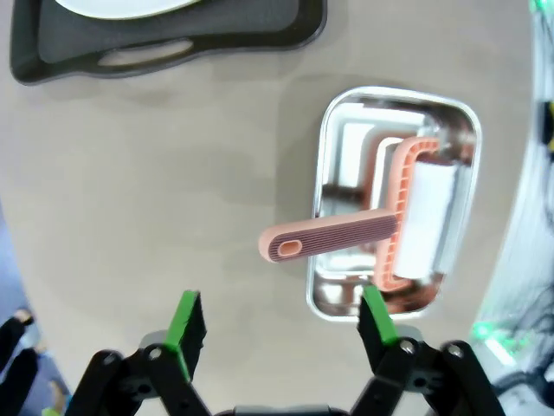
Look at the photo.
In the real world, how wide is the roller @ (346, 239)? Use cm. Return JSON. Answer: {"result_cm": 2.4}
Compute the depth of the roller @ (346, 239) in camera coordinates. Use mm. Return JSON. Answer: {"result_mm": 216}
